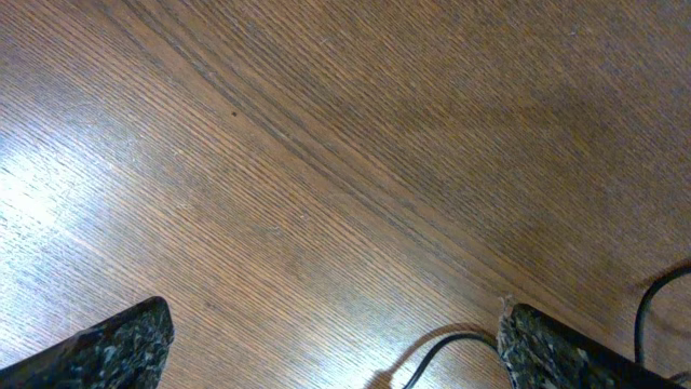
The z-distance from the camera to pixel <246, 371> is 20.3 cm.
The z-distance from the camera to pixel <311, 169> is 17.4 cm.
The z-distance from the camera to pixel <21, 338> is 19.6 cm.
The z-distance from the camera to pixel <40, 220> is 17.9 cm.
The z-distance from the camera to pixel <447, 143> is 17.1 cm.
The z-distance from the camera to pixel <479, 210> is 17.9 cm.
